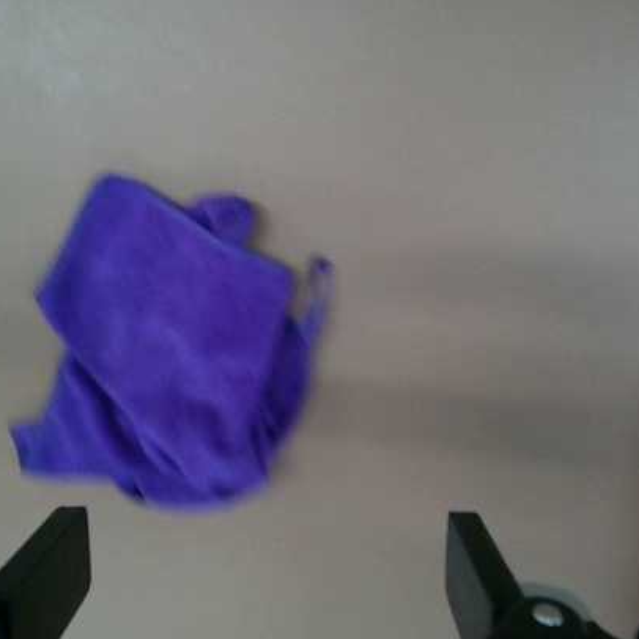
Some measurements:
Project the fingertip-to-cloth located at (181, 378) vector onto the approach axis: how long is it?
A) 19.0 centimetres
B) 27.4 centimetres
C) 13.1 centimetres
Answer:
A) 19.0 centimetres
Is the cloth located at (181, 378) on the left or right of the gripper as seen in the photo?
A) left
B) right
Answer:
A) left
